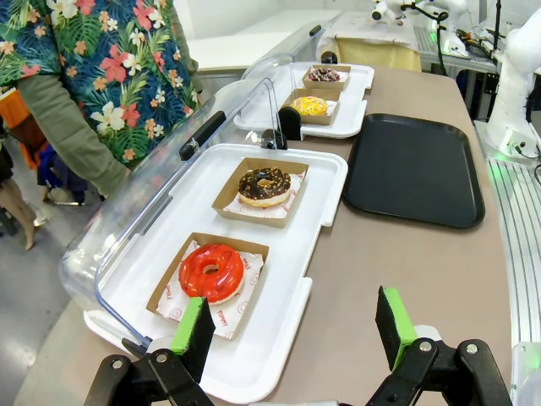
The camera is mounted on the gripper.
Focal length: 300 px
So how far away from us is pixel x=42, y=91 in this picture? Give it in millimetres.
409
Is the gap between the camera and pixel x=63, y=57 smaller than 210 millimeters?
no
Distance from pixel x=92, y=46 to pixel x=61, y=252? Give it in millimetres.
1865
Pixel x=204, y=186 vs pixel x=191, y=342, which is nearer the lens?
pixel x=191, y=342
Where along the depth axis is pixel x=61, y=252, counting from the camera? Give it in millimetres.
1786
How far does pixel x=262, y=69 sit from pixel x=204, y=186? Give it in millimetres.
273
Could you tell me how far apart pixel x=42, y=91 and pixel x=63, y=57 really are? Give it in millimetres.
81
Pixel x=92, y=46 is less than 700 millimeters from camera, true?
yes
